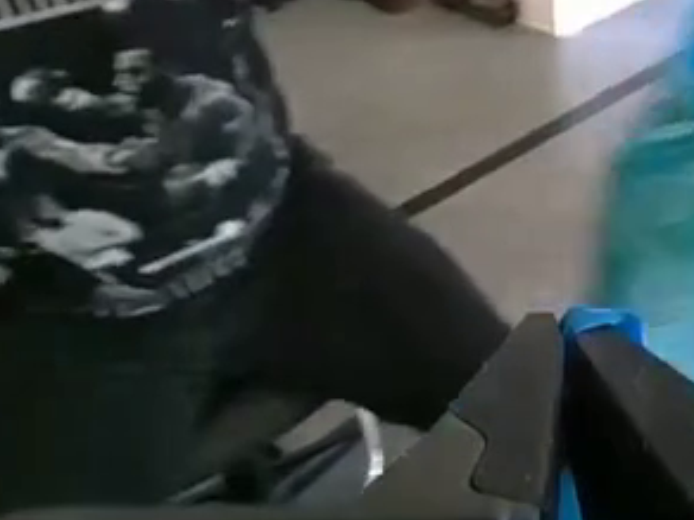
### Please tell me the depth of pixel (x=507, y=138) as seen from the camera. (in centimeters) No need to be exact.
231 cm

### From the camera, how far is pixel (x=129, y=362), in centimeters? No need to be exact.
87 cm

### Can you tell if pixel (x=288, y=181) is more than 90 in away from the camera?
no

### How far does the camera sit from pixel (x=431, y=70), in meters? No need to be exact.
2.74 m

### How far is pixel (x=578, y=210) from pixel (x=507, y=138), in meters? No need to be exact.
0.42 m

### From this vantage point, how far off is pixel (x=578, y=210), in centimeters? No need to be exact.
198 cm

